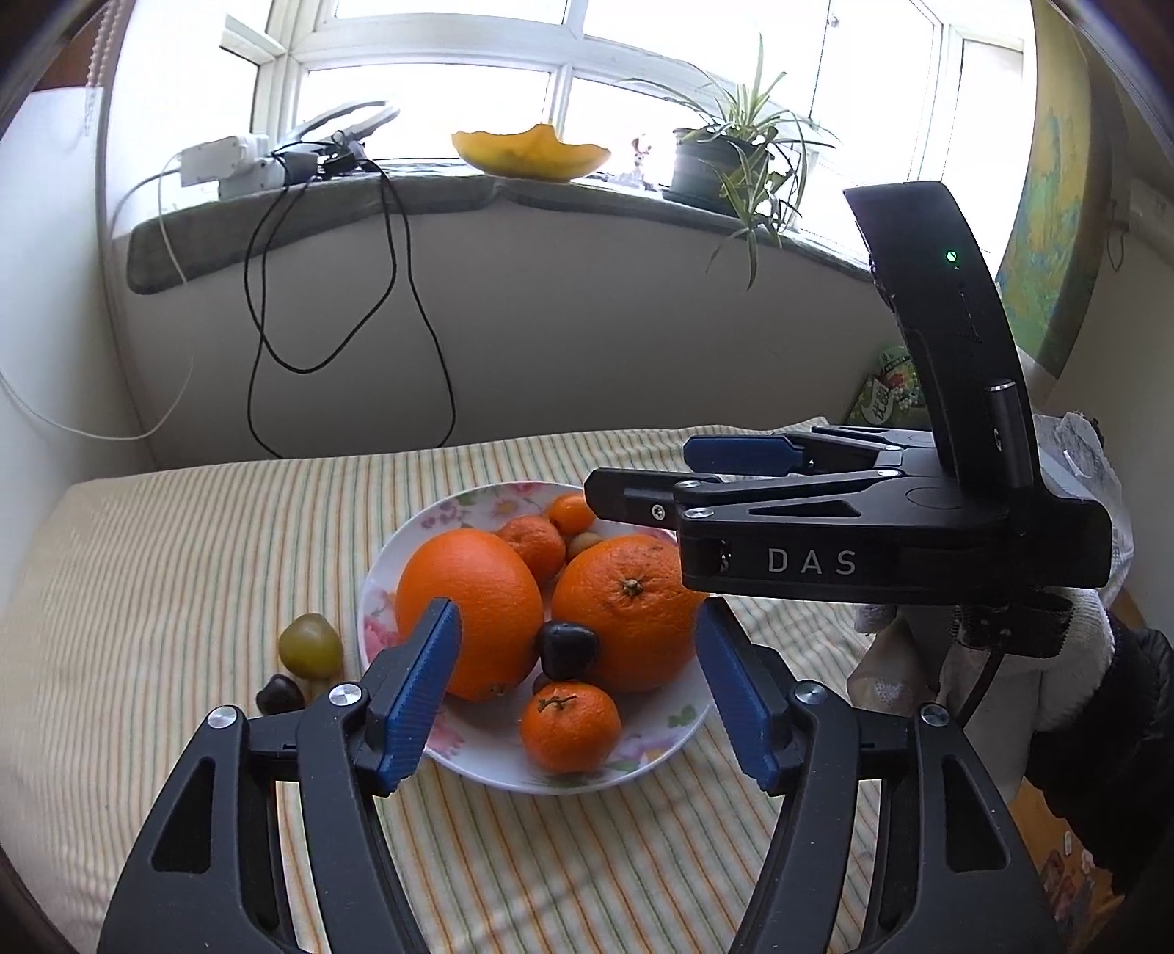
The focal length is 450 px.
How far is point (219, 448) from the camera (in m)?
0.420
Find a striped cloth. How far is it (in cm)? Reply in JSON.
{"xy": [593, 866], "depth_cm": 13.7}
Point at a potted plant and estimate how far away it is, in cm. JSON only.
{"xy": [743, 166], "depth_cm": 36.0}
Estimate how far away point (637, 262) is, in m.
0.470
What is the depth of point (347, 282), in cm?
37.2
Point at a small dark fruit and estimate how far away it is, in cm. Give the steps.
Location: (569, 647)
Opposite edges: (538, 650), (597, 650)
Size in the image = 597 − 538 = 59 px
Real size ≈ 2.3 cm
Depth = focal length × real size ÷ size in the image = 450 × 2.3 ÷ 59 = 17.5 cm
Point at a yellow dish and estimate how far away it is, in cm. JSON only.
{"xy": [532, 153], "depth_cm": 35.6}
